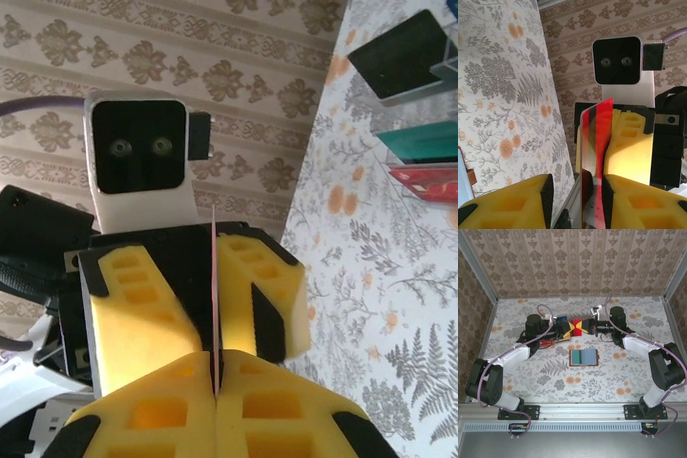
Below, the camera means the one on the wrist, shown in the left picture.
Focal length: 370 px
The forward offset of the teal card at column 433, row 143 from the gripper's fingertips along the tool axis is 20.4 cm.
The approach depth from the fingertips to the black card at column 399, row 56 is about 21.2 cm.
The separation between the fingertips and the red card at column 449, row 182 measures 25.9 cm.
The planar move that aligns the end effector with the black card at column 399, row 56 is 13.1 cm to the right and 7.2 cm up.
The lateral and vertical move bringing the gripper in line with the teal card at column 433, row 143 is 16.5 cm to the right and 1.3 cm up.
